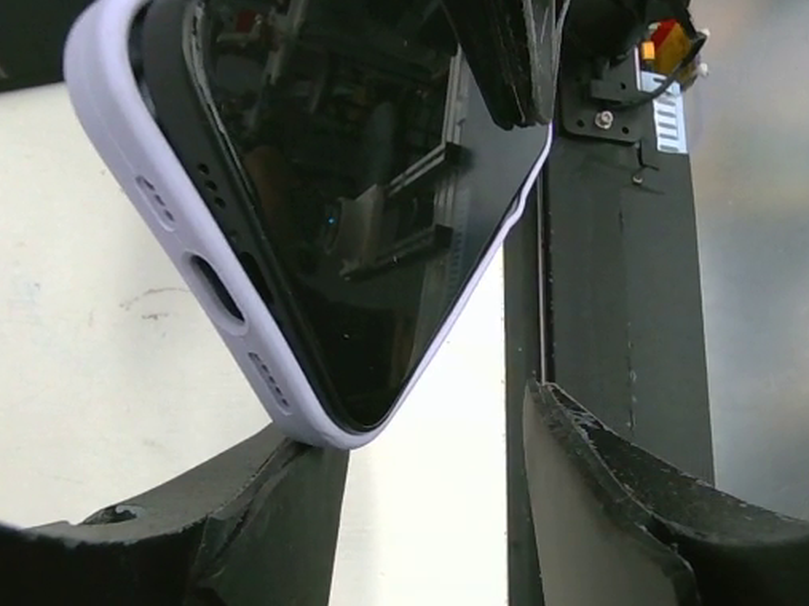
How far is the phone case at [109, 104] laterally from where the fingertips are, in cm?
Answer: left by 3.8cm
